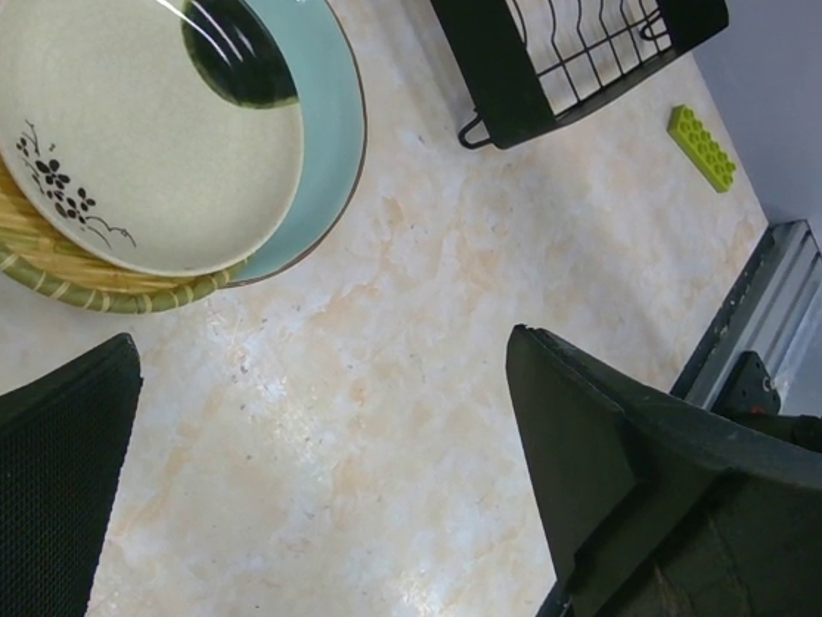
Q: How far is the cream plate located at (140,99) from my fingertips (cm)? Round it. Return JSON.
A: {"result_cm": 19}
